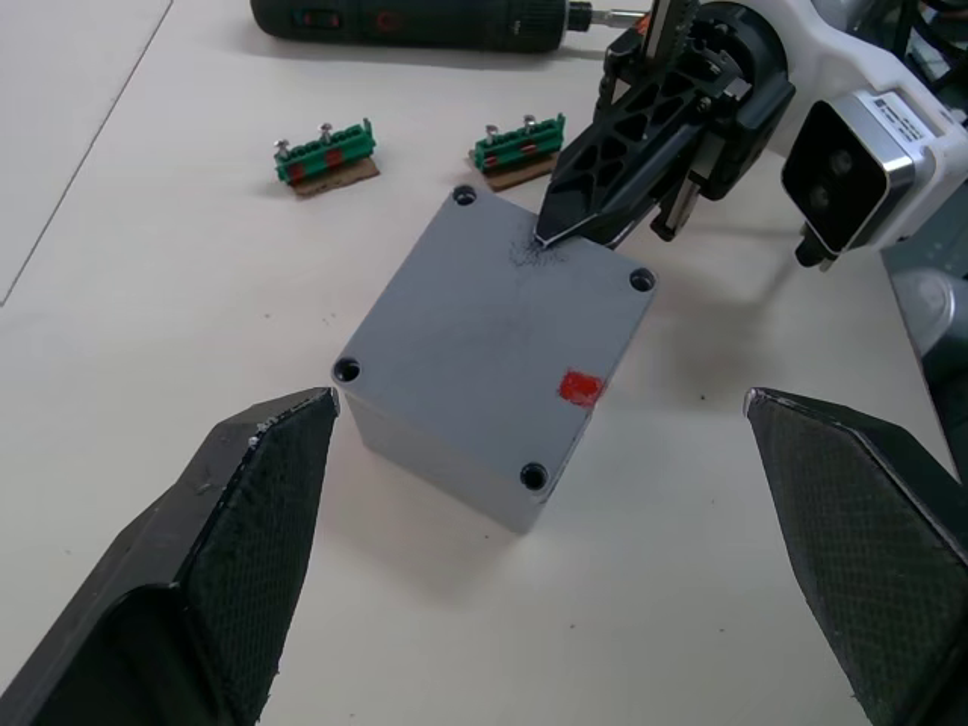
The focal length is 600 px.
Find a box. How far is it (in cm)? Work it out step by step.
Location: (486, 395)
Opposite edges: (383, 290), (595, 408)
Size in the image = sqrt((595 - 383)^2 + (408 - 290)^2) = 243 px
True size: about 7.1 cm
Depth = focal length * true size / size in the image = 600 * 7.1 / 243 = 17.5 cm
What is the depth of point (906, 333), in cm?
25.9
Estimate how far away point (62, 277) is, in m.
0.242
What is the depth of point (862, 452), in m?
0.072
